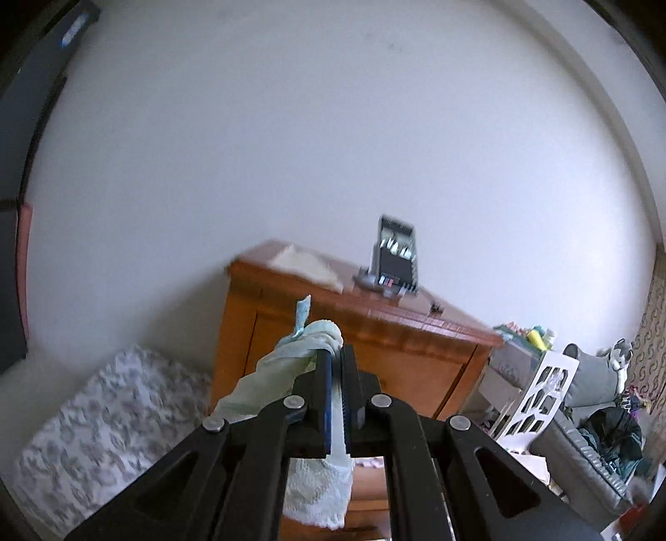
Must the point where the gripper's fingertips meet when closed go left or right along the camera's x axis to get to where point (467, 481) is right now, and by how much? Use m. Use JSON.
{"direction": "right", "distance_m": 0.033}

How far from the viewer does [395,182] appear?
704 mm

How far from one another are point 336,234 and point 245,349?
0.459 meters

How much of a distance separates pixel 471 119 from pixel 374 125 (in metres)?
0.389

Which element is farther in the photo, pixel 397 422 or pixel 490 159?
pixel 490 159

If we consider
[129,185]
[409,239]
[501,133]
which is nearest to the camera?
[409,239]

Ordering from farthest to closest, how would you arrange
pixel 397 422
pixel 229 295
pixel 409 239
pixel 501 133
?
pixel 501 133 → pixel 409 239 → pixel 229 295 → pixel 397 422

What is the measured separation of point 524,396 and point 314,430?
3.005ft

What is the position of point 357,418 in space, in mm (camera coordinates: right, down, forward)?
(8, 42, 73)

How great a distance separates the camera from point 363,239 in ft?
2.414

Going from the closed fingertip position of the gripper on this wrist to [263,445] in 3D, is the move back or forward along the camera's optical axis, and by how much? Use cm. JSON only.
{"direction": "back", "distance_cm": 7.4}

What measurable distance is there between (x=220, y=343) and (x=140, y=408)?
0.432 m

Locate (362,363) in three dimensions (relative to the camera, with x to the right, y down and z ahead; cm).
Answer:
(5.0, 12.6, 40.1)

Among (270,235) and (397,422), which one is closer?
(397,422)

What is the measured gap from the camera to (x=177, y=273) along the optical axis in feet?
2.297

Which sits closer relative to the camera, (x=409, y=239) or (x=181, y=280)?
(x=409, y=239)

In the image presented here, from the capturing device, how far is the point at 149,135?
575 millimetres

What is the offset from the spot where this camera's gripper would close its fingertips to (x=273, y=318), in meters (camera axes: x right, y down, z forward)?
(-0.085, 0.011, 0.232)

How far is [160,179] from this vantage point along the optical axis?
0.622 m

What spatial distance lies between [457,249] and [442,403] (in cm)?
52.5

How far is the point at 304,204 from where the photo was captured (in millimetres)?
695

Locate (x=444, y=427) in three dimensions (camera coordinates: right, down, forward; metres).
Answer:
(0.035, 0.044, 0.065)

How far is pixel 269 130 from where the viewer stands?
0.630 metres

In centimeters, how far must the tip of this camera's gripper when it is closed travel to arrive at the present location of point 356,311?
21.3

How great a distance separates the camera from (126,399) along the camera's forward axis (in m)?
0.475

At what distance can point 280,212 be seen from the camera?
27.27 inches

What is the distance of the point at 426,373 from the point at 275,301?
0.951ft
